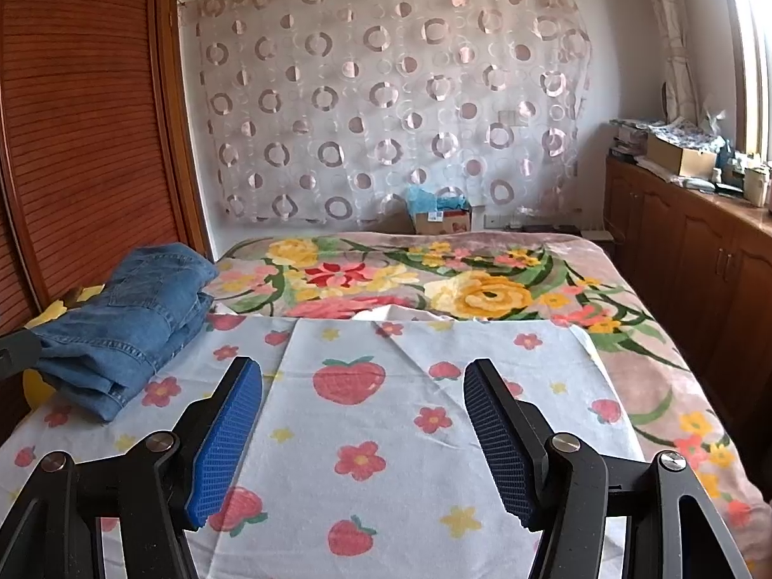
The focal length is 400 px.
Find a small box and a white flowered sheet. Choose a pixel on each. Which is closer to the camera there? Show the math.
Small box: at (430, 223), depth ~ 199.0 cm
White flowered sheet: at (364, 530), depth ~ 35.2 cm
Comparison: 35.2 < 199.0
Closer: white flowered sheet
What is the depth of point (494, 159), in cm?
190.0
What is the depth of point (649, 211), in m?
1.546
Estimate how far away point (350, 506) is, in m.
0.382
